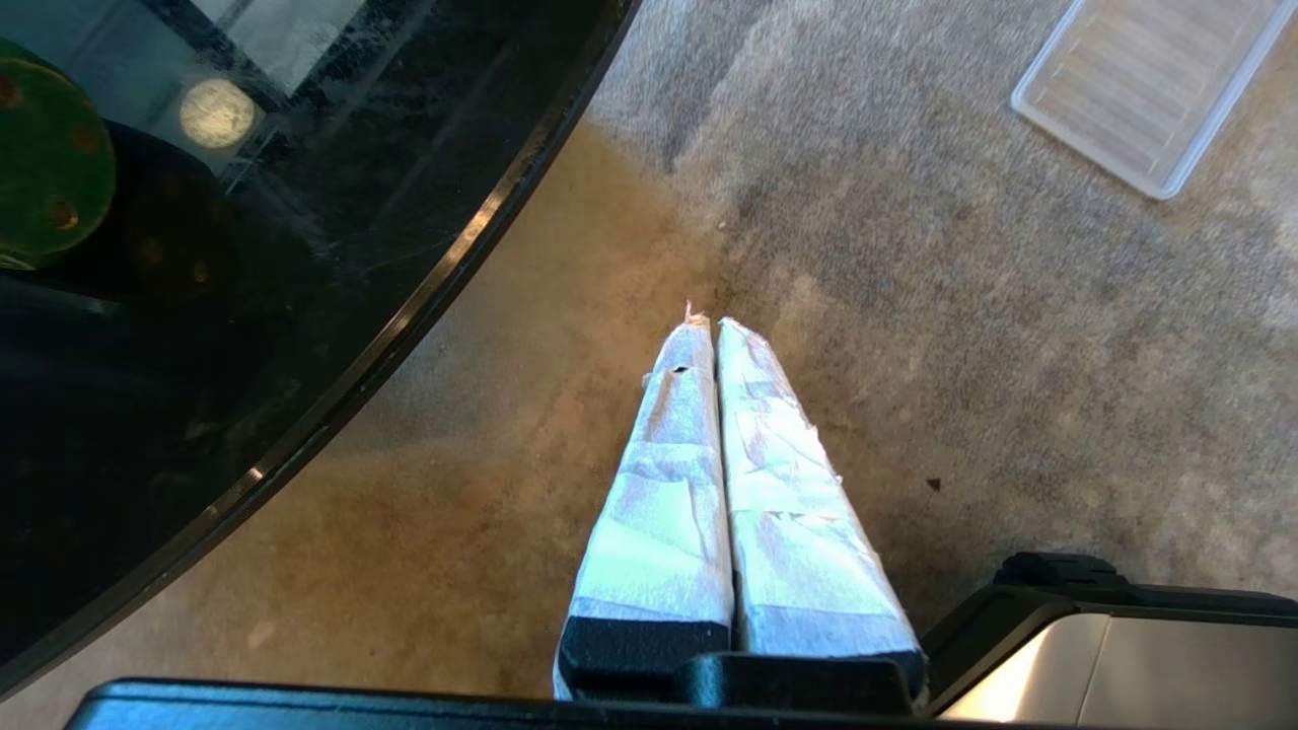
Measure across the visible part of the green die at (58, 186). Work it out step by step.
Physical span ≈ 4.8 cm
Endpoints: (58, 70), (58, 259)
Span in pixels = 259 - 70 = 189 px
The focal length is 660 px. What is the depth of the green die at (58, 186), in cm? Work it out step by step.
Distance from the camera = focal length × physical span / span in pixels = 660 × 4.8 / 189 = 16.8 cm
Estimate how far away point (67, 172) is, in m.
0.174
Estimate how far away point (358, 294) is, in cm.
19.1
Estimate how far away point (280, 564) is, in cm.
61.3
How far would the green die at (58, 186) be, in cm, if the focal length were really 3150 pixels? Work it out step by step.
Distance from the camera = focal length × physical span / span in pixels = 3150 × 4.8 / 189 = 80.0 cm
